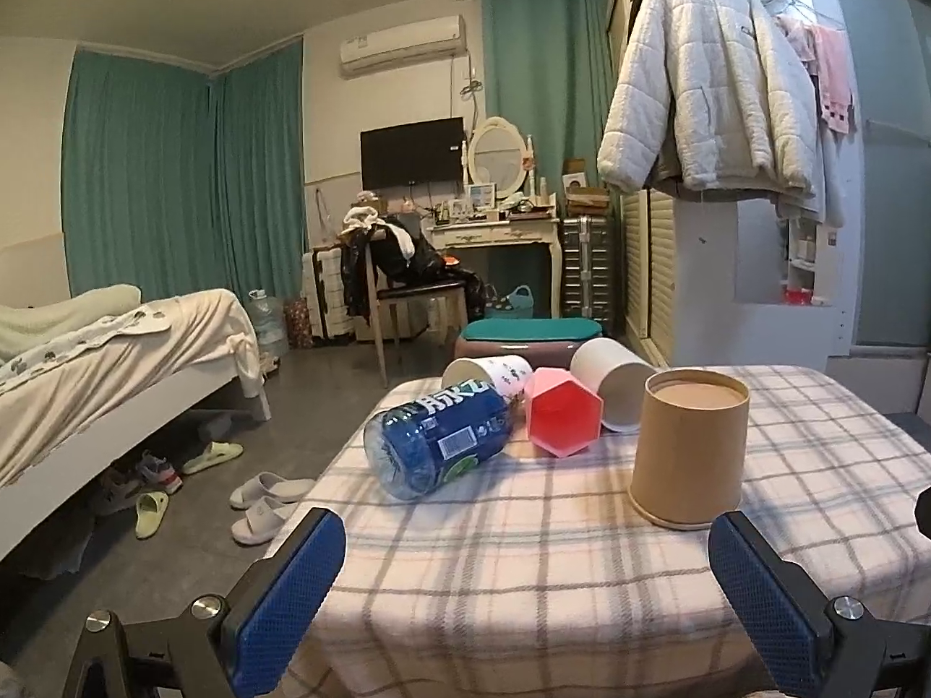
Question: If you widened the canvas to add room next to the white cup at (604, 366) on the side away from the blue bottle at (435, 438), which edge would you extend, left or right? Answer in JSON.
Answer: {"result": "right"}

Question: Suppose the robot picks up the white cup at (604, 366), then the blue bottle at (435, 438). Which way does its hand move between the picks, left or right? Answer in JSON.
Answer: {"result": "left"}

